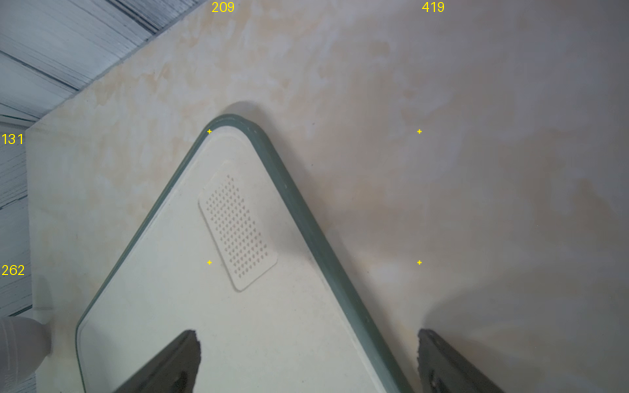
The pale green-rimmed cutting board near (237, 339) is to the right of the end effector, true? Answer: no
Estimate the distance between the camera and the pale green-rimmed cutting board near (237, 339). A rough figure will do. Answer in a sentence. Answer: The pale green-rimmed cutting board near (237, 339) lies at roughly 15 centimeters from the camera.
